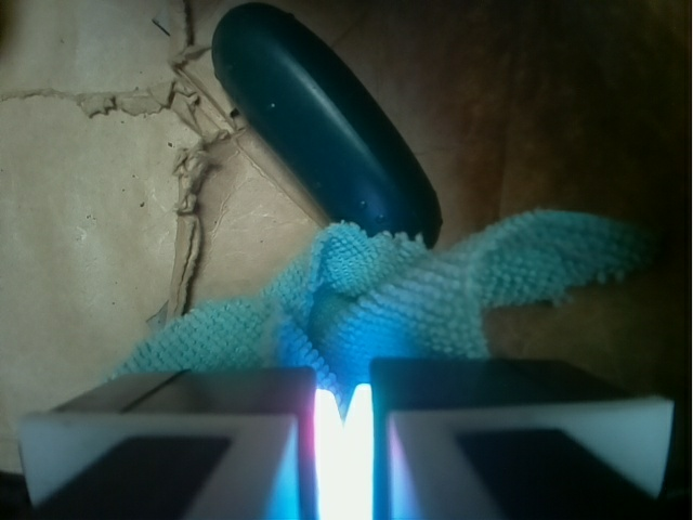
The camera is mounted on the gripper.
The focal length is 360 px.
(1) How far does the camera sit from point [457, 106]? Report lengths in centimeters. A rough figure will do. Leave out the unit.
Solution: 12
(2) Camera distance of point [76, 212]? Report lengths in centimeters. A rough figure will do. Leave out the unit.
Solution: 10
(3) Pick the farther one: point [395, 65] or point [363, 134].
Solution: point [395, 65]
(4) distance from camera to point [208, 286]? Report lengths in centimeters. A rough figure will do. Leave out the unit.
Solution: 11
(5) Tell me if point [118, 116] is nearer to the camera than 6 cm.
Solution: no
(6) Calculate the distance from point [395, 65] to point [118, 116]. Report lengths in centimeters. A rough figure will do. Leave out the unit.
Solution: 9
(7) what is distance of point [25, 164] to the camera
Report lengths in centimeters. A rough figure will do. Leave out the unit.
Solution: 10
